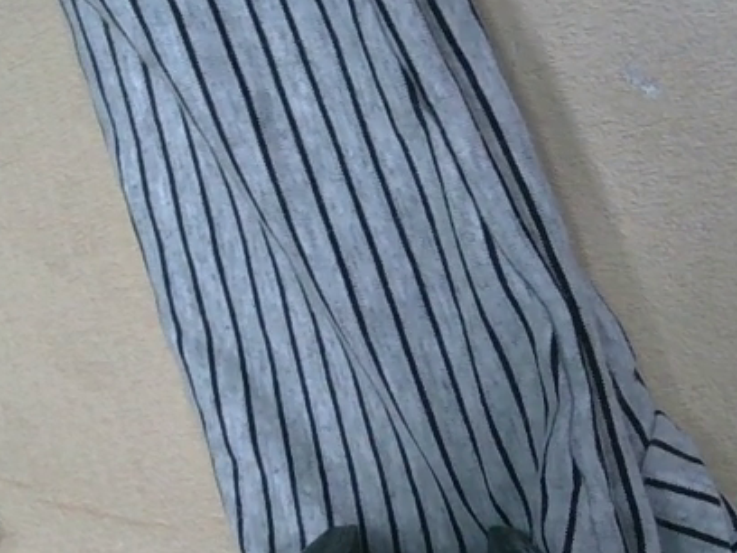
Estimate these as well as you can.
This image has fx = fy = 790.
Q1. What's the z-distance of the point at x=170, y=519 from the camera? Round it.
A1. Estimated at 19cm.

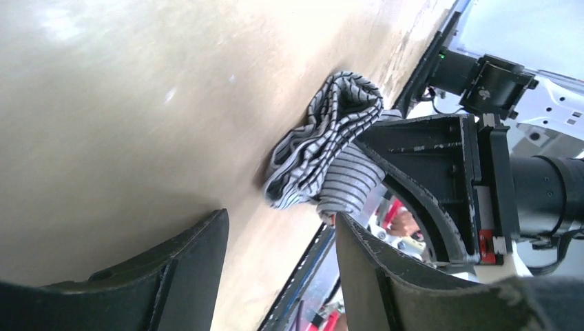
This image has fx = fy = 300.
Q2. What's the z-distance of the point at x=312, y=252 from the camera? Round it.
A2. Estimated at 40cm.

